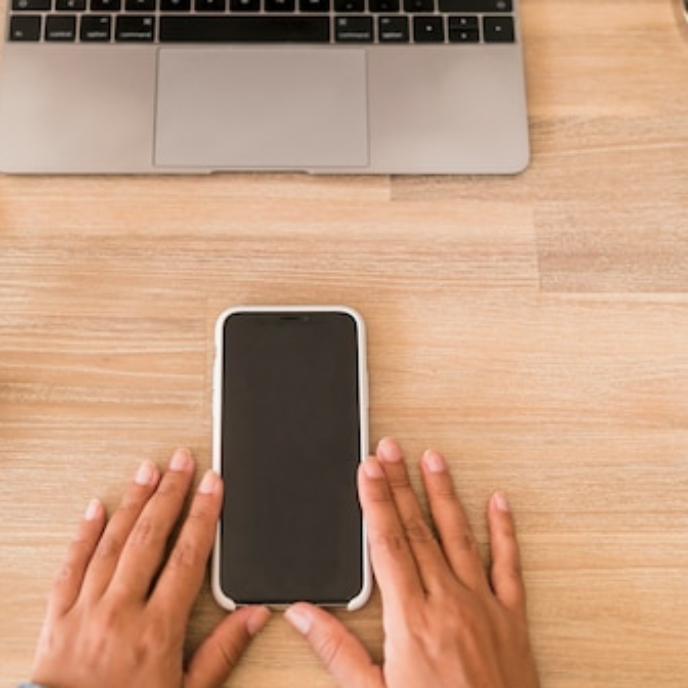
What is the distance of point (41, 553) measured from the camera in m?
0.73

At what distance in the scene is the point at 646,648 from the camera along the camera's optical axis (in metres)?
0.74

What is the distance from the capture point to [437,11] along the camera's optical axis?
792 mm

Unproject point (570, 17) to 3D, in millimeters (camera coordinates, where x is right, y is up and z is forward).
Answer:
(187, 270, 818)

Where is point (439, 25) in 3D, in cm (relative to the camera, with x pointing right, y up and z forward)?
(8, 26, 79)

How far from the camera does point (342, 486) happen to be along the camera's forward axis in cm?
74

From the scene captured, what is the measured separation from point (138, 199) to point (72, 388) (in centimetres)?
15

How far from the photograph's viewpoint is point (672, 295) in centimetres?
78

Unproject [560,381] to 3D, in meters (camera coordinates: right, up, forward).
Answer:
(0.16, -0.03, 0.77)

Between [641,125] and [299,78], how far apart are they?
10.8 inches

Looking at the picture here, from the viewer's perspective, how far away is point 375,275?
0.77 metres

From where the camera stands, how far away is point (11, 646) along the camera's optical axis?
2.34 feet

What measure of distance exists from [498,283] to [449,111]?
14 centimetres

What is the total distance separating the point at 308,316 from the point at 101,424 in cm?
17

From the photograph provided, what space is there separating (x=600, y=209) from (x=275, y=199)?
10.0 inches

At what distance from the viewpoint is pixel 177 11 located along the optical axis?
0.78 m

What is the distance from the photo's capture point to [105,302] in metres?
0.76

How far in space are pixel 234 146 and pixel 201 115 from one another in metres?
0.04
